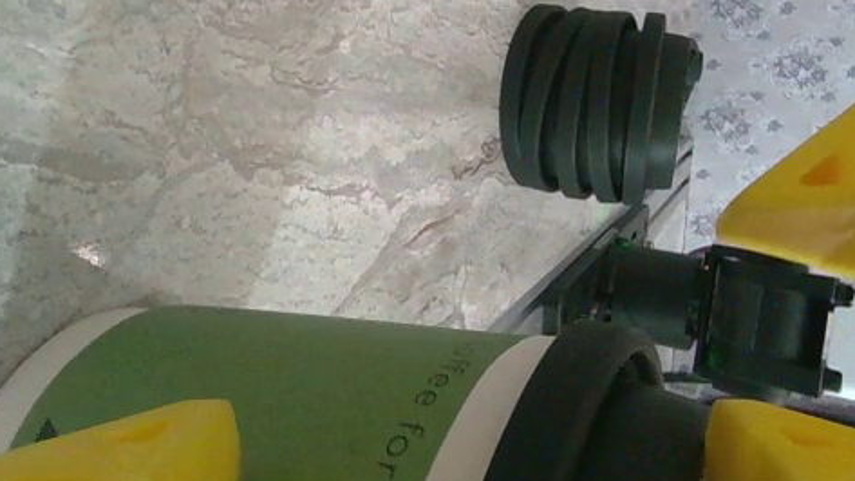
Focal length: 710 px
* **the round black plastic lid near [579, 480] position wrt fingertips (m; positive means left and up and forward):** -0.013, 0.000, -0.006
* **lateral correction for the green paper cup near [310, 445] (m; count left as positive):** 0.022
